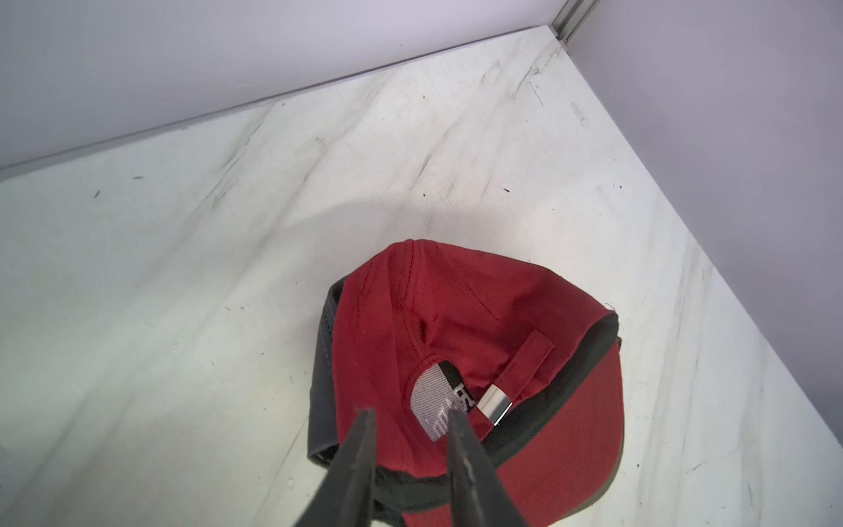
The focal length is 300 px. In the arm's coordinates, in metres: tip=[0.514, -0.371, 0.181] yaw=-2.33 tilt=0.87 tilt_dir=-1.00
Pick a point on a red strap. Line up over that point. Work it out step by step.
Red strap: pixel (524, 363)
Where the gripper would land: (362, 399)
Error right in the image ≈ 0.107 m
Error up in the image ≈ 0.023 m
Image right, in the arm's axes = (cos(yaw), sin(yaw)) = (cos(-2.33), sin(-2.33)) = (-0.688, -0.725)
Image up, in the arm's axes = (-sin(yaw), cos(yaw)) = (0.725, -0.688)
Move = error right * image right + error up * image up = 0.107 * (-0.688, -0.725) + 0.023 * (0.725, -0.688) = (-0.057, -0.093) m
New position = tip + move = (0.514, -0.371) + (-0.057, -0.093) = (0.457, -0.464) m
Length of the move = sqrt((-0.057)^2 + (-0.093)^2) = 0.109 m
Lined up before moving (within 0.02 m)? 0.109 >= 0.02, so no
